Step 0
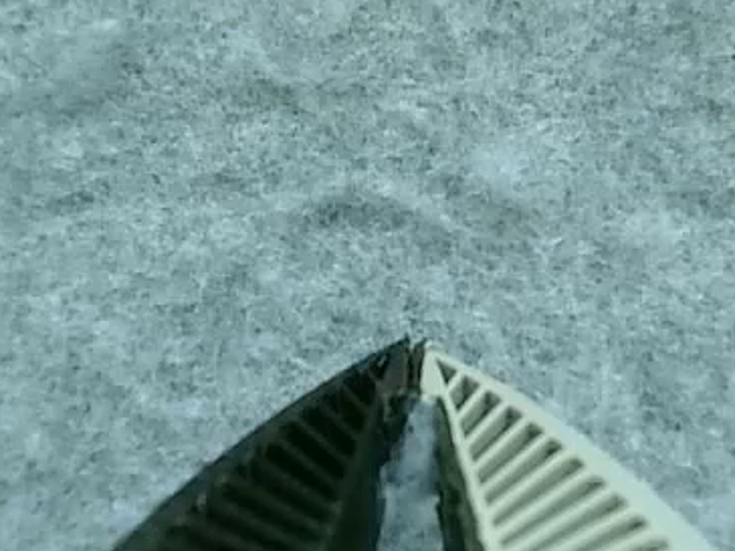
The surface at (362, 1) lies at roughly 0.128 m from the camera.
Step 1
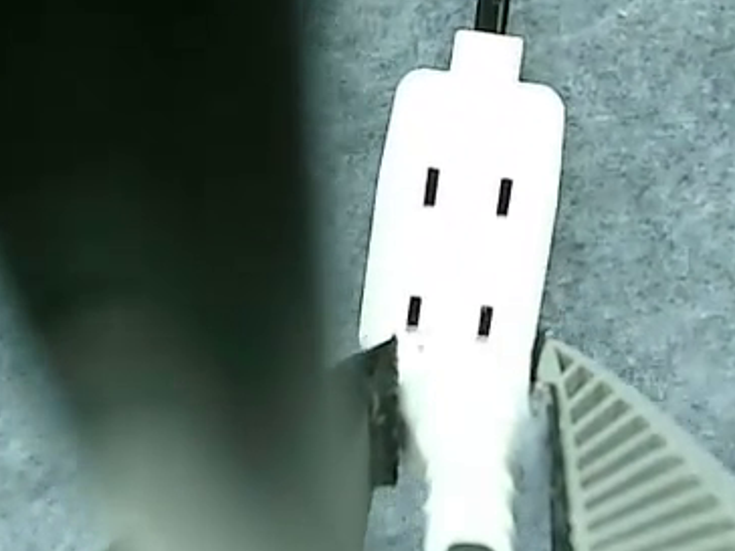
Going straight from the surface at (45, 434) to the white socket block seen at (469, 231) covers 0.099 m.
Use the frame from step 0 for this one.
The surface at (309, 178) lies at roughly 0.130 m from the camera.
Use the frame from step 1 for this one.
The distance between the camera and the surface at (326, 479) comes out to 0.104 m.
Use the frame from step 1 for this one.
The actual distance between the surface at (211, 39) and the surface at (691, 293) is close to 0.099 m.
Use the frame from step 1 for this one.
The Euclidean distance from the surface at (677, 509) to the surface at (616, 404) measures 0.023 m.
